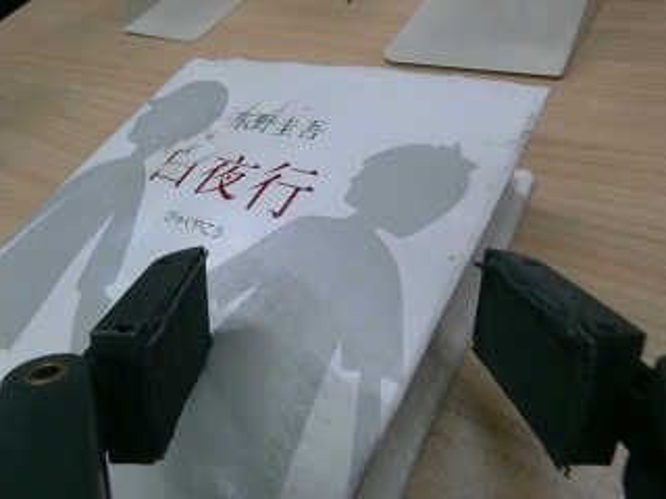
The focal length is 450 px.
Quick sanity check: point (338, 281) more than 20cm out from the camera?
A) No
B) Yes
A)
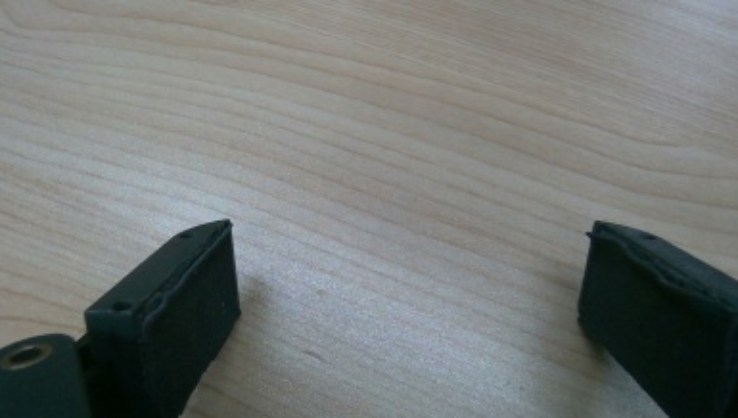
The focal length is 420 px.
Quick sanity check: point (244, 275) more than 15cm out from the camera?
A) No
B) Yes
A)
